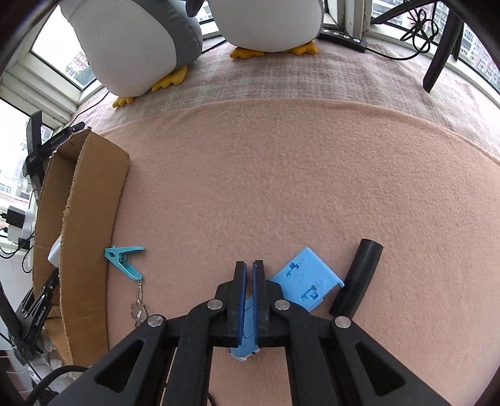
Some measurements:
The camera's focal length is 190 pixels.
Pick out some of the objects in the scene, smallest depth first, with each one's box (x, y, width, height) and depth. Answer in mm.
1. black cylinder: [329, 239, 54, 80], 100 mm
2. blue plastic box: [231, 247, 113, 113], 104 mm
3. silver key: [131, 280, 17, 48], 140 mm
4. teal plastic clip: [104, 246, 41, 35], 146 mm

